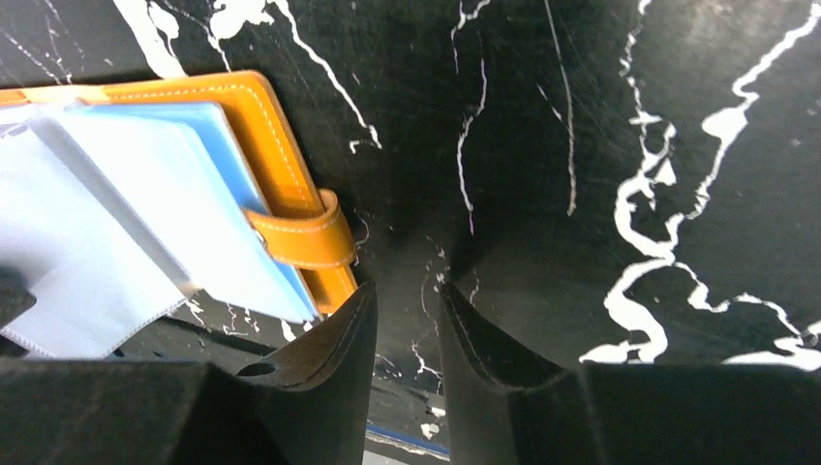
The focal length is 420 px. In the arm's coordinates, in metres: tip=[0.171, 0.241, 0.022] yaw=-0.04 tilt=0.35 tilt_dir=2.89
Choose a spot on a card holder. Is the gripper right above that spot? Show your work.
Card holder: pixel (303, 232)
Spot straight below the gripper: (413, 273)
Error right in the image: about -0.028 m
Error up in the image: about 0.032 m
Image right, in the arm's axes = (cos(yaw), sin(yaw)) = (cos(-0.04), sin(-0.04)) = (0.999, -0.040)
Image up, in the arm's axes = (-sin(yaw), cos(yaw)) = (0.040, 0.999)
Move = error right * image right + error up * image up = -0.028 * (0.999, -0.040) + 0.032 * (0.040, 0.999) = (-0.027, 0.033) m
New position = tip + move = (0.171, 0.241) + (-0.027, 0.033) = (0.144, 0.274) m
Distance to move = sqrt((-0.027)^2 + 0.033^2) = 0.043 m
Lined up (within 0.02 m)? 0.043 >= 0.02, so no
